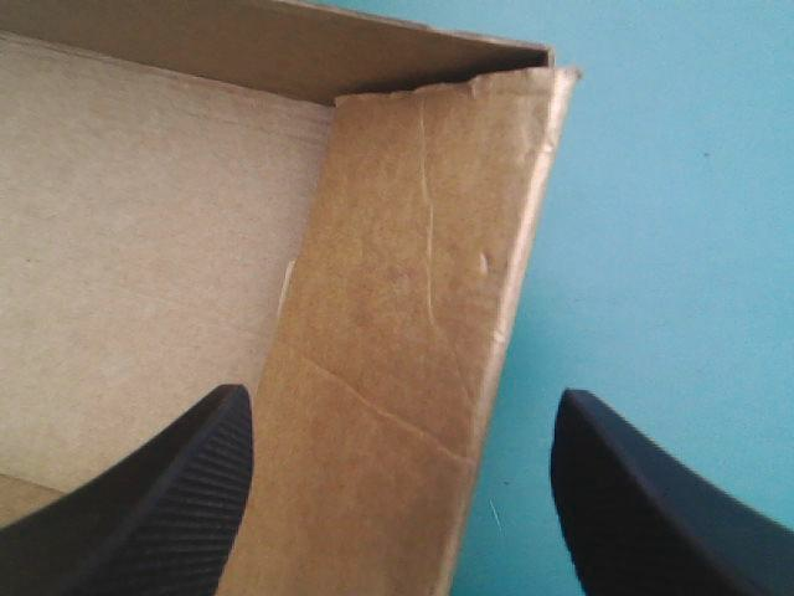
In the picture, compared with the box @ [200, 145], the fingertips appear lower.
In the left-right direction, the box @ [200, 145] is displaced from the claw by 8.1 cm to the left.
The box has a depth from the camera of 24.8 cm.
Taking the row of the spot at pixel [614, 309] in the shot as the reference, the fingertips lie below it.
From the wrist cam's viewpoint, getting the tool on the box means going up.
